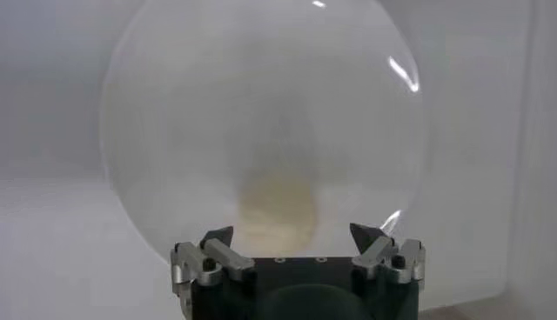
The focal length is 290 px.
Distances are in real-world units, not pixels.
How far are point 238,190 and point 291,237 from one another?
7.5 cm

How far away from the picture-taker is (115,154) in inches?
9.23

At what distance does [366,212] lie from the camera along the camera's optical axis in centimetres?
32.0

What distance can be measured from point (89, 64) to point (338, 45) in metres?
0.228

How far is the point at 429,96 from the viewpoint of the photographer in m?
0.337

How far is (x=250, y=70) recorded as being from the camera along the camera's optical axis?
0.269m

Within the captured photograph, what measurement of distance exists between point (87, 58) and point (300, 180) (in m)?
0.216

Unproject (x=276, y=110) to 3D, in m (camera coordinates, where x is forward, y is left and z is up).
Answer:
(0.281, 0.004, 0.054)

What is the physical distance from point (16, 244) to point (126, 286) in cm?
9.1

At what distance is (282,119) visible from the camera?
284 millimetres

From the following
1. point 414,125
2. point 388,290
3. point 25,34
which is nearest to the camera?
point 388,290

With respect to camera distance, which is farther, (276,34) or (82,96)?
(276,34)

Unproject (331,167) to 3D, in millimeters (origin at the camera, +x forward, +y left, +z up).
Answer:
(304, -53, -2)

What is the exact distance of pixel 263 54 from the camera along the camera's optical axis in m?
0.270

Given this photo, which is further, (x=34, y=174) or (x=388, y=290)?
(x=34, y=174)

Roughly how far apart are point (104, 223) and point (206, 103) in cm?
13.8

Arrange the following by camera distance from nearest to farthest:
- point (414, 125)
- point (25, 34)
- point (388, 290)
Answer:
1. point (388, 290)
2. point (25, 34)
3. point (414, 125)

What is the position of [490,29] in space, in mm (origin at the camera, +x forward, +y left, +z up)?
(356, -263, 171)

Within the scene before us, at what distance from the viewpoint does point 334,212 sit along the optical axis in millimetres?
310

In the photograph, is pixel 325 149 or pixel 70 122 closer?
pixel 70 122

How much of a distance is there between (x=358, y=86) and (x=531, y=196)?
0.319m

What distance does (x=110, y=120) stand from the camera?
228 millimetres

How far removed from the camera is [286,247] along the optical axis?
0.296 metres
